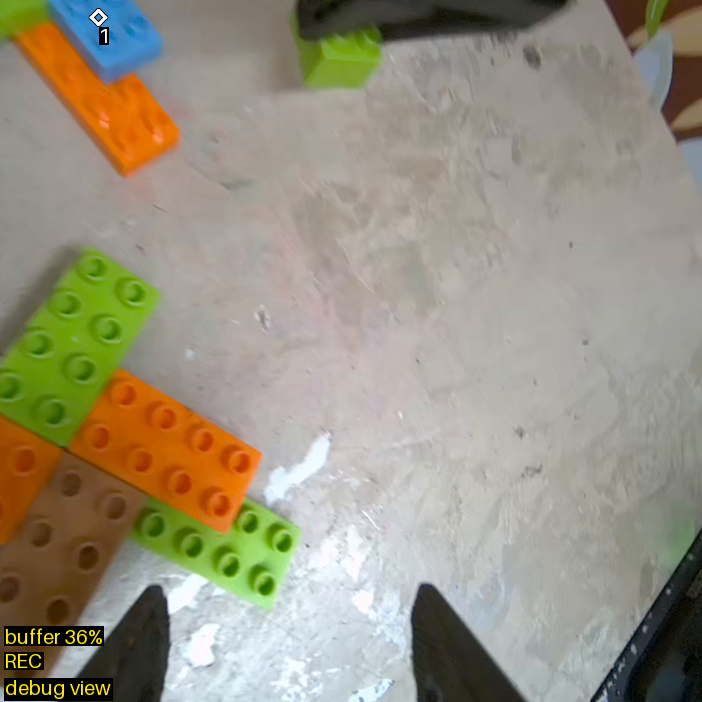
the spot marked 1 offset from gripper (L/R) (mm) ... 81 to the left
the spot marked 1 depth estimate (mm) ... 187
